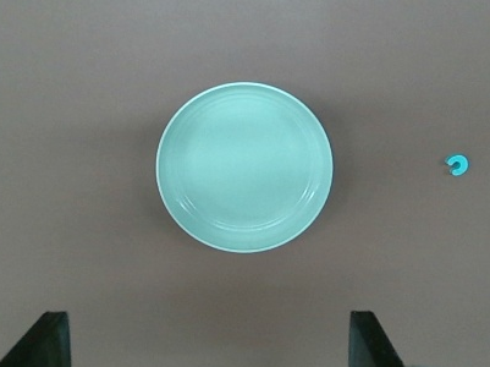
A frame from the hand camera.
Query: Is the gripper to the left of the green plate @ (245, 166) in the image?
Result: yes
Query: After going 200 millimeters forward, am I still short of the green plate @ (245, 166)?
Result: yes
